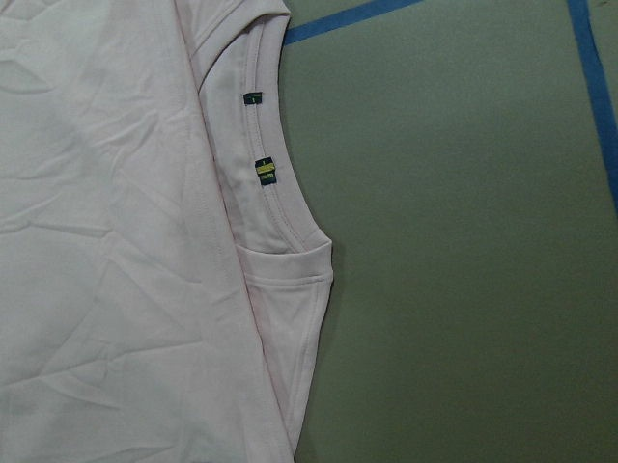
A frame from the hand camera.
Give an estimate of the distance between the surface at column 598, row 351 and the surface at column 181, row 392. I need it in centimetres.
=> The surface at column 181, row 392 lies at a distance from the surface at column 598, row 351 of about 25.9 centimetres.
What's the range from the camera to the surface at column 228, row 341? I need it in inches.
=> Looking through the camera, the surface at column 228, row 341 is about 11.8 inches away.
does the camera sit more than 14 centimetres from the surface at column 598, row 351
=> yes
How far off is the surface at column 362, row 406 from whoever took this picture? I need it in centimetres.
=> The camera sees the surface at column 362, row 406 at a depth of 27.6 centimetres.
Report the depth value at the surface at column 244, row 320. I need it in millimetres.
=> The surface at column 244, row 320 has a depth from the camera of 295 millimetres.
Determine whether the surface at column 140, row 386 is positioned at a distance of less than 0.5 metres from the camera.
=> yes
